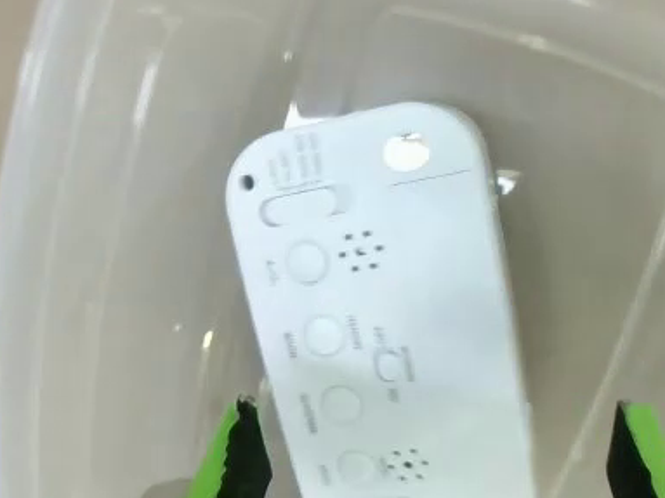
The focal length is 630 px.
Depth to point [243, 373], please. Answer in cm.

23.5 cm.

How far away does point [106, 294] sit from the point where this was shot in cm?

24.2 cm.

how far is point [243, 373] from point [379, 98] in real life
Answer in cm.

~11.3 cm

